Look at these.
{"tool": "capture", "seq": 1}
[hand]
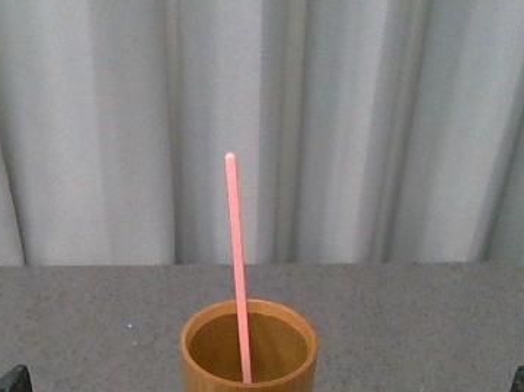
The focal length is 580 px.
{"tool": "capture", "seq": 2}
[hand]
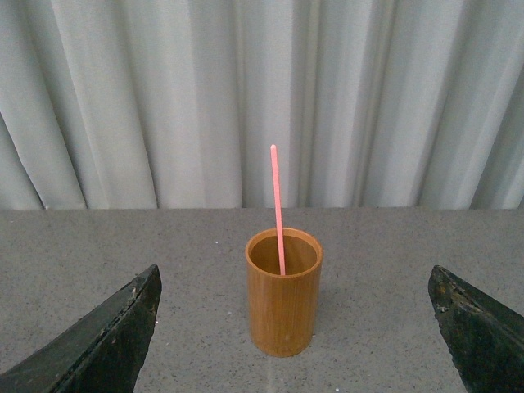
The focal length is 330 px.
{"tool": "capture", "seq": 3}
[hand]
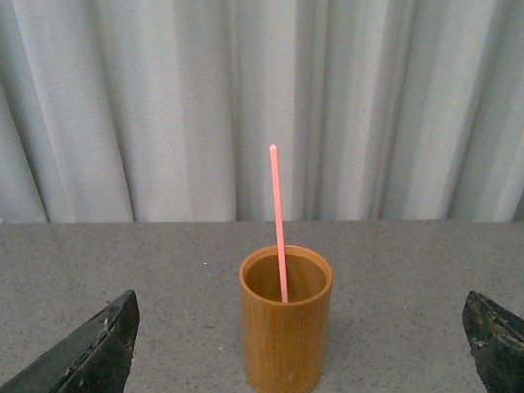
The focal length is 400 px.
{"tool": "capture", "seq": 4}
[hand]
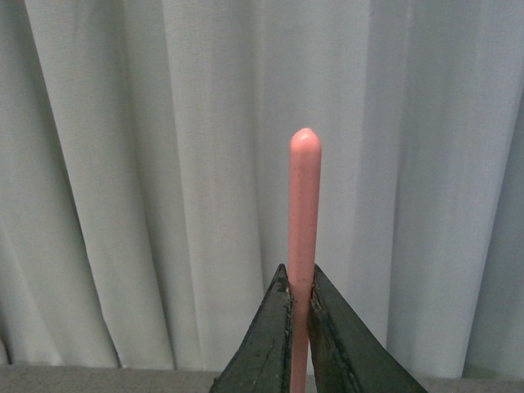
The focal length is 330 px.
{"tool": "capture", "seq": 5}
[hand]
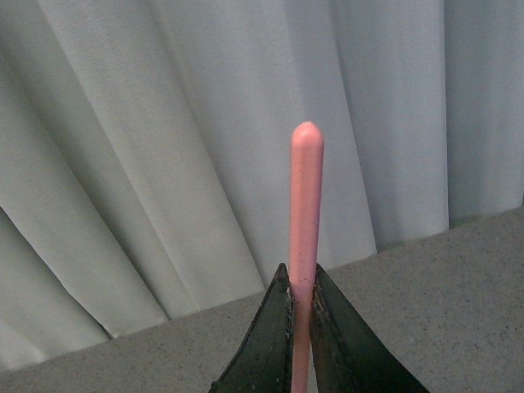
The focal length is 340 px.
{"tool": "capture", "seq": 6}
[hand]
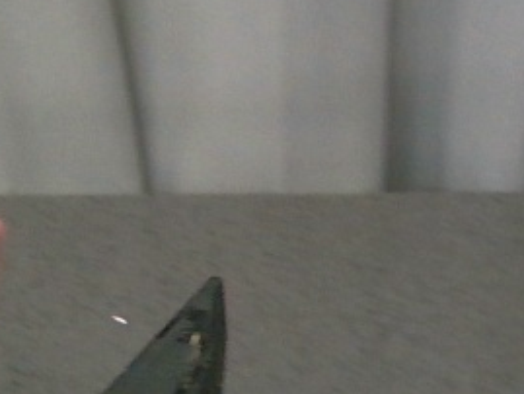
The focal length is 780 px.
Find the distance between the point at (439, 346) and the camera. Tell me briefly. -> 44.4 cm.
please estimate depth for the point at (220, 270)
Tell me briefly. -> About 50.5 cm.
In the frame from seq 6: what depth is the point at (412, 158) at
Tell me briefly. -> It's roughly 57.1 cm from the lens.
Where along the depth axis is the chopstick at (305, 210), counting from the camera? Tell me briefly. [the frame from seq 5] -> I'd estimate 8.0 cm.
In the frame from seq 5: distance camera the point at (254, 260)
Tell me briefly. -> Roughly 48.0 cm.
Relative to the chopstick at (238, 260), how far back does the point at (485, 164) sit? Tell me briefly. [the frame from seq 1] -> 27.3 cm behind.
